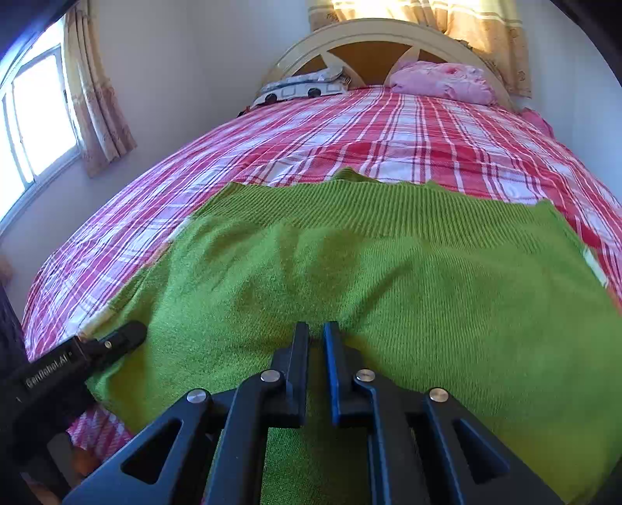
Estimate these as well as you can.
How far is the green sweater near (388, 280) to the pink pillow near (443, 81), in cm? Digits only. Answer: 124
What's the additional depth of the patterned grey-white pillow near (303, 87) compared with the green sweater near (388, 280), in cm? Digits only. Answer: 99
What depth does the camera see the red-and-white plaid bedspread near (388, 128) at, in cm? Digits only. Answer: 42
